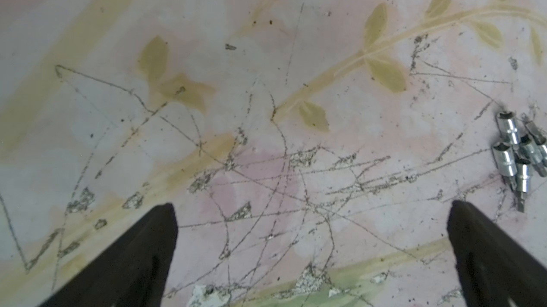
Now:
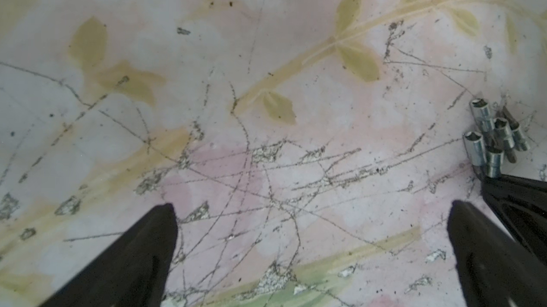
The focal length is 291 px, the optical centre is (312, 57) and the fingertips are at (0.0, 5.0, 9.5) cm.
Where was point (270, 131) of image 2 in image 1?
[305, 138]
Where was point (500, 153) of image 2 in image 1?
[530, 165]
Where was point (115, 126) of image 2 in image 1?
[173, 130]
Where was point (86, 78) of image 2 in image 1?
[151, 88]
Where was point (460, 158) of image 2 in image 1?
[489, 168]
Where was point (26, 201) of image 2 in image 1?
[100, 195]
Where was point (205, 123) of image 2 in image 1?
[248, 129]
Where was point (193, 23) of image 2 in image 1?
[239, 40]
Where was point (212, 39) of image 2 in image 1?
[254, 54]
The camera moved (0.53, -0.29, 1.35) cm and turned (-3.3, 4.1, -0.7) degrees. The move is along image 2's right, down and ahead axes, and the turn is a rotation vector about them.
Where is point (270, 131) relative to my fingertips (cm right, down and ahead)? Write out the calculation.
Same point in image 1: (305, 138)
Lens distortion: small
With the camera's turn undone = (305, 138) rotated by (3.3, -4.1, 0.7) degrees = (283, 120)
Disparity in x = 283 - 270 = 13 px
Pixels from centre = 283 - 312 = -29 px
Depth = (focal length * move right - pixels from centre * move ahead) / disparity = (291 * 0.53 - (-29) * 1.35) / 13 = (154.23 - (-39.15)) / 13 = 193.38 / 13 = 14.9 cm
Right of the camera ~ -2.1 cm
Down from the camera ~ 3.6 cm
Offset = (right, down, depth) - fingertips = (-2.1, 3.6, 14.9) - (0.0, 5.0, 9.5) = (-2.1, -1.4, 5.4) cm
Would closing now pinch that exact spot? no
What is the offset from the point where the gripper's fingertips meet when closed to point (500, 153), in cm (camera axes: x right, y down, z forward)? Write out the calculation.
Same point in image 1: (530, 165)
Lens distortion: small
With the camera's turn undone = (530, 165) rotated by (3.3, -4.1, 0.7) degrees = (494, 144)
Disparity in y = 144 - 153 = -9 px, too small to triangulate
Estimated depth ~ 19.0 cm
Right of the camera ~ 12.3 cm
Down from the camera ~ 5.9 cm
Offset = (right, down, depth) - fingertips = (12.3, 5.9, 19.0) - (0.0, 5.0, 9.5) = (12.3, 0.9, 9.5) cm
Would closing now pinch that exact spot? no
